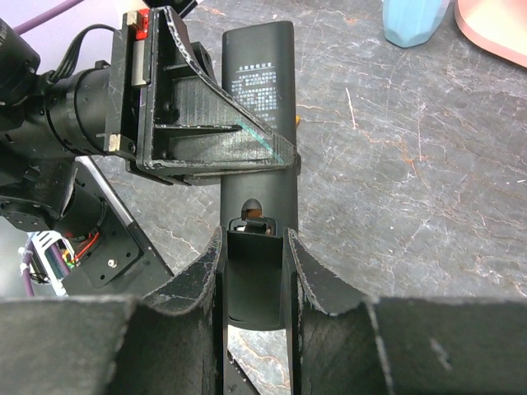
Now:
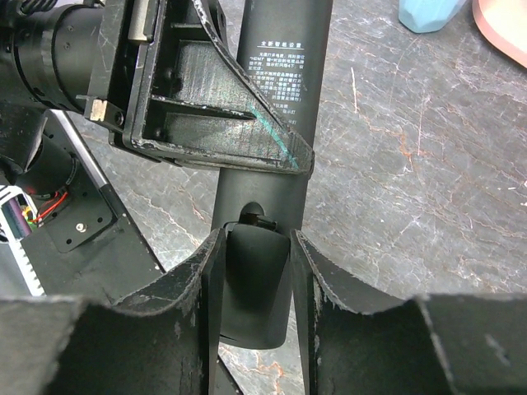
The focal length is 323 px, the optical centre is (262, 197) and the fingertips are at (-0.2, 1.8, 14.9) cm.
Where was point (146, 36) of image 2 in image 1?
[145, 80]
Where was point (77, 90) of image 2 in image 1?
[97, 131]
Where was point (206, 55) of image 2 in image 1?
[195, 87]
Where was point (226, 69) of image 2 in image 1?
[213, 94]
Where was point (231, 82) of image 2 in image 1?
[219, 104]
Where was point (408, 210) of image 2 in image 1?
[417, 214]
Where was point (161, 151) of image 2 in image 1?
[168, 168]
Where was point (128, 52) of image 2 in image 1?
[133, 97]
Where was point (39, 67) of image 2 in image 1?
[66, 121]
